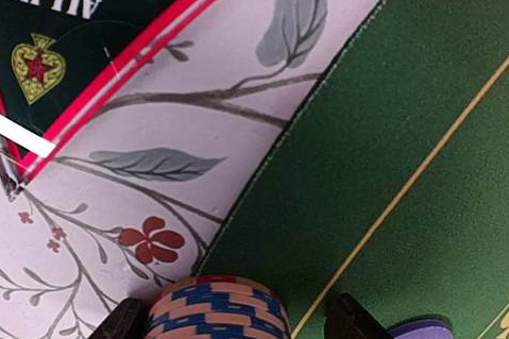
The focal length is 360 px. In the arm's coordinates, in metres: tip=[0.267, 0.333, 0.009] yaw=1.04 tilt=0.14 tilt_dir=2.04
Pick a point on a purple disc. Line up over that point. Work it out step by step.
Purple disc: at (425, 338)
Spot straight below the gripper: (236, 311)
Offset right in the picture ≈ 0.067 m
Offset up in the picture ≈ -0.027 m
Picture right, in the arm's axes = (cos(yaw), sin(yaw)) = (cos(1.04), sin(1.04)) = (0.506, 0.862)
Picture up, in the arm's axes = (-sin(yaw), cos(yaw)) = (-0.862, 0.506)
Move = offset right * picture right + offset up * picture up = 0.067 * (0.506, 0.862) + (-0.027) * (-0.862, 0.506) = (0.057, 0.044) m
Target = tip + move = (0.267, 0.333) + (0.057, 0.044) = (0.324, 0.377) m
Distance to move = sqrt(0.057^2 + 0.044^2) = 0.072 m
Already lined up (within 0.02 m)? 0.072 >= 0.02, so no
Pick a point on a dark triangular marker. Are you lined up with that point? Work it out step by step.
Dark triangular marker: at (64, 3)
Spot straight below the gripper: (236, 311)
Offset right in the picture ≈ -0.032 m
Offset up in the picture ≈ 0.082 m
Picture right, in the arm's axes = (cos(yaw), sin(yaw)) = (cos(1.04), sin(1.04)) = (0.506, 0.862)
Picture up, in the arm's axes = (-sin(yaw), cos(yaw)) = (-0.862, 0.506)
Move = offset right * picture right + offset up * picture up = -0.032 * (0.506, 0.862) + 0.082 * (-0.862, 0.506) = (-0.087, 0.014) m
Target = tip + move = (0.267, 0.333) + (-0.087, 0.014) = (0.180, 0.347) m
Distance to move = sqrt((-0.087)^2 + 0.014^2) = 0.088 m
Lined up (within 0.02 m)? 0.088 >= 0.02, so no
